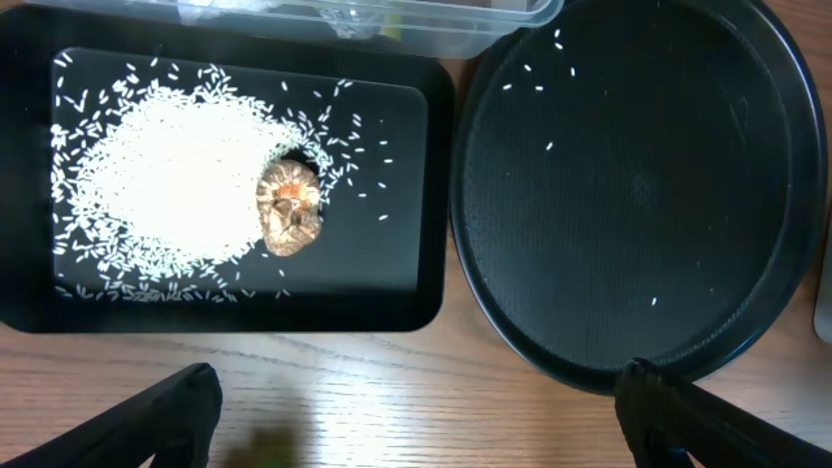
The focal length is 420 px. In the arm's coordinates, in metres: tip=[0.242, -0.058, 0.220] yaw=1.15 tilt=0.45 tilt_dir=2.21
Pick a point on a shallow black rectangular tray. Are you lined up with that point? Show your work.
Shallow black rectangular tray: at (365, 277)
Where the gripper would land: (348, 257)
Offset right in the image ≈ 0.014 m
Offset up in the image ≈ -0.016 m
Image right, in the arm's axes = (cos(yaw), sin(yaw)) = (cos(1.15), sin(1.15)) = (0.408, 0.913)
Image up, in the arm's axes = (-sin(yaw), cos(yaw)) = (-0.913, 0.408)
Move = offset right × image right + offset up × image up = 0.014 × (0.408, 0.913) + (-0.016) × (-0.913, 0.408) = (0.020, 0.006) m
Target = tip + move = (0.242, -0.058) + (0.020, 0.006) = (0.262, -0.052) m
Distance to move = √(0.020² + 0.006²) = 0.021 m
Lined up (within 0.02 m)? 0.021 ≥ 0.02, so no
